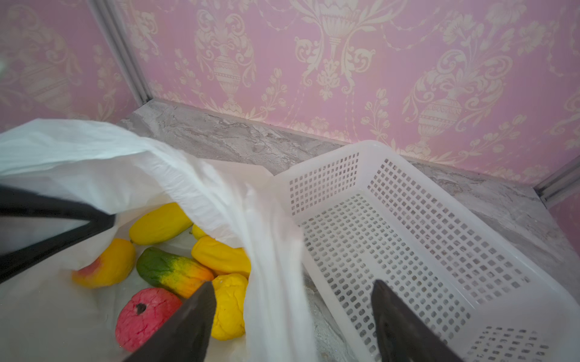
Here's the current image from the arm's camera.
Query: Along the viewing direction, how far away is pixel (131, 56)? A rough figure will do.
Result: Seen from the camera, pixel (131, 56) lies at a depth of 0.61m.
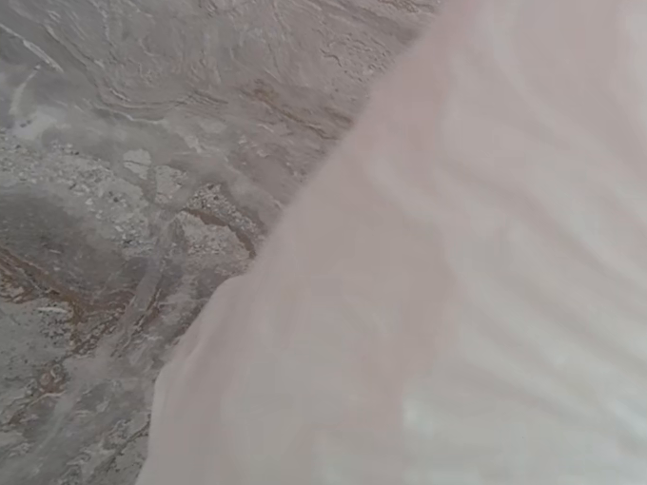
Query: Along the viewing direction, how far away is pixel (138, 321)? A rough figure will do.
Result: Seen from the camera, pixel (138, 321) lies at a depth of 0.31m.
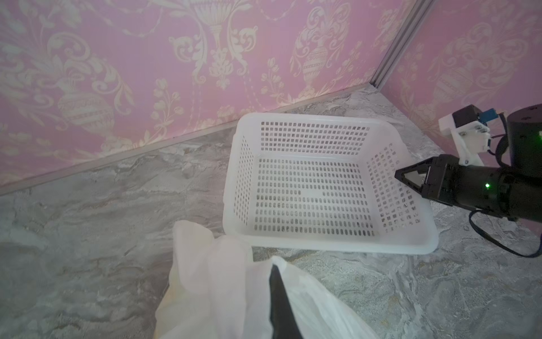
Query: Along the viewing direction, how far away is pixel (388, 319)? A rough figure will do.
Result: Seen from the camera, pixel (388, 319) lies at a depth of 0.34m.
